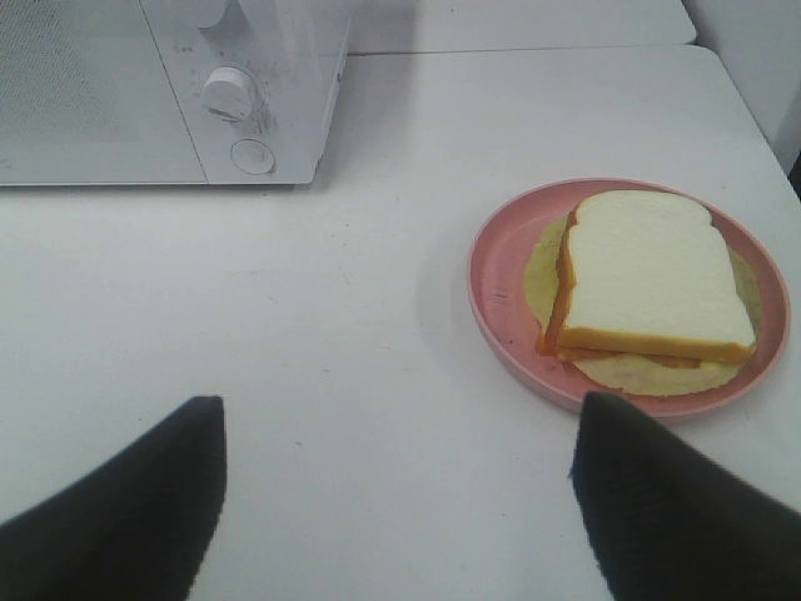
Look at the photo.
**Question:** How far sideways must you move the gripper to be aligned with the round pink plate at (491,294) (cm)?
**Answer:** The left/right displacement of the round pink plate at (491,294) relative to the tool tip is 7cm right.

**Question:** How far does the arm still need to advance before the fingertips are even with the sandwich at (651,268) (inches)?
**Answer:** The approach-axis offset between the TCP and the sandwich at (651,268) is 11in.

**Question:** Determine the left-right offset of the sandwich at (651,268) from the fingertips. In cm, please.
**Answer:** The left-right offset of the sandwich at (651,268) with respect to the end effector is 17cm right.

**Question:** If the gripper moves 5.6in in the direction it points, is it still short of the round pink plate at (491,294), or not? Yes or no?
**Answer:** Yes.

